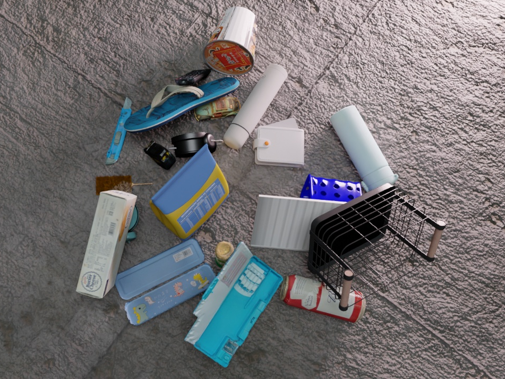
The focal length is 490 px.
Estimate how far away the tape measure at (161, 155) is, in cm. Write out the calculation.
Edges: (149, 144), (172, 166)
Actual size across the view ≈ 7.3 cm
Size in pixels = sqrt((172 - 149)^2 + (166 - 144)^2) = 32 px
Distance = focal length * actual size / size in pixels = 490 * 7.3 / 32 = 111.8 cm
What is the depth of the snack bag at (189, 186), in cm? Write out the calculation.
Edges: (220, 167), (163, 224)
Actual size across the view ≈ 16.7 cm
Size in pixels = sqrt((220 - 163)^2 + (224 - 167)^2) = 81 px
Distance = focal length * actual size / size in pixels = 490 * 16.7 / 81 = 101.0 cm
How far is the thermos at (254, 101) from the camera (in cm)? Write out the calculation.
Edges: (281, 65), (229, 147)
Actual size across the view ≈ 22.8 cm
Size in pixels = sqrt((281 - 229)^2 + (147 - 65)^2) = 97 px
Distance = focal length * actual size / size in pixels = 490 * 22.8 / 97 = 115.2 cm
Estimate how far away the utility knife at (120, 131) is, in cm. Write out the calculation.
Edges: (130, 100), (109, 164)
Actual size across the view ≈ 16.1 cm
Size in pixels = sqrt((130 - 109)^2 + (164 - 100)^2) = 67 px
Distance = focal length * actual size / size in pixels = 490 * 16.1 / 67 = 117.7 cm
